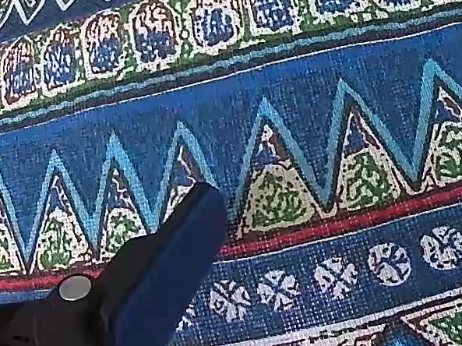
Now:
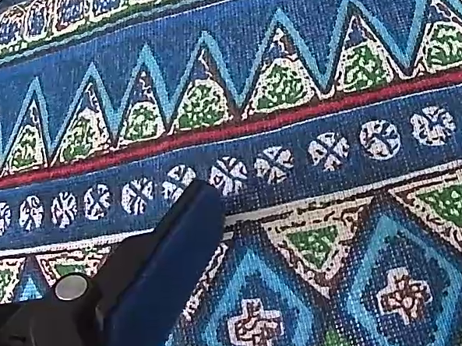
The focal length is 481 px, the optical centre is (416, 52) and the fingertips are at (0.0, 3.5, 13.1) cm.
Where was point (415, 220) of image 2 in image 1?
out of view
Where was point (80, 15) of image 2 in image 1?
[31, 86]
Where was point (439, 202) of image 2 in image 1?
[451, 327]
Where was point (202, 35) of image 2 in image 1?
[178, 127]
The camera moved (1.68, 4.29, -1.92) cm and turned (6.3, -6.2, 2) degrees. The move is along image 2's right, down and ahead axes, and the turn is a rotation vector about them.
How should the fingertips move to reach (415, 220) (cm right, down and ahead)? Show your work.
Same point in image 1: out of view, so can't triangulate
Depth by eye ≈ 11.4 cm
Right of the camera ≈ 0.0 cm
Down from the camera ≈ 4.2 cm
Offset = (right, down, depth) - fingertips = (0.0, 4.2, 11.4) - (0.0, 3.5, 13.1) = (0.0, 0.7, -1.7) cm
Is that point where the fingertips would close? yes
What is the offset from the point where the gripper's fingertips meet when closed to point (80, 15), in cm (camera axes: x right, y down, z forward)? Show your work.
Same point in image 1: (31, 86)
Lens distortion: too large to triangulate
Depth by eye ≈ 15.0 cm
Right of the camera ≈ -12.8 cm
Down from the camera ≈ -1.4 cm
Offset = (right, down, depth) - fingertips = (-12.8, -1.4, 15.0) - (0.0, 3.5, 13.1) = (-12.8, -4.9, 1.9) cm
Is that point where the fingertips would close? no
